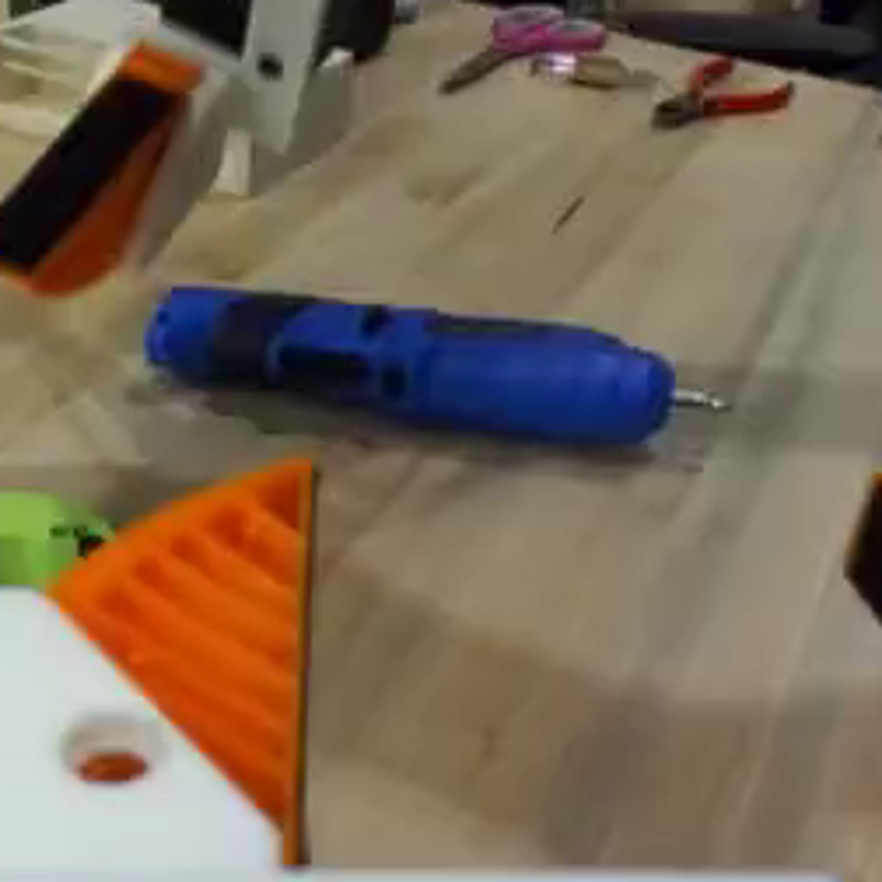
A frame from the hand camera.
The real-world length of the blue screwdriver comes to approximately 0.240 metres.
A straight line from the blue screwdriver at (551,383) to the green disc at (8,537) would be 0.206 metres long.
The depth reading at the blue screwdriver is 0.474 metres.
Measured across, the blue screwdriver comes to 0.045 metres.
